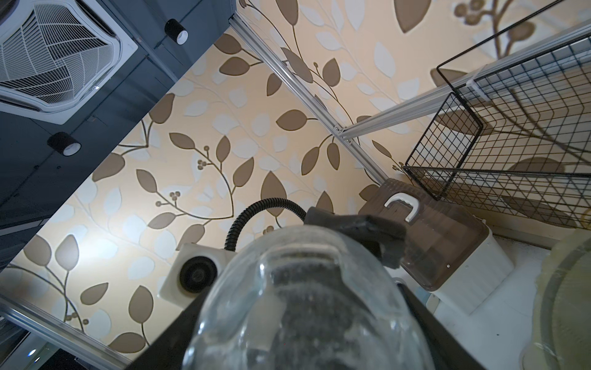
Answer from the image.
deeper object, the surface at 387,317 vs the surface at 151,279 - The surface at 151,279
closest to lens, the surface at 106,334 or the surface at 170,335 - The surface at 170,335
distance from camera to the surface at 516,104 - 31.2cm
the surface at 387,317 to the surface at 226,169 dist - 74.9cm
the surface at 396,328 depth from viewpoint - 6.9cm
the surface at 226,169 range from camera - 75.2cm
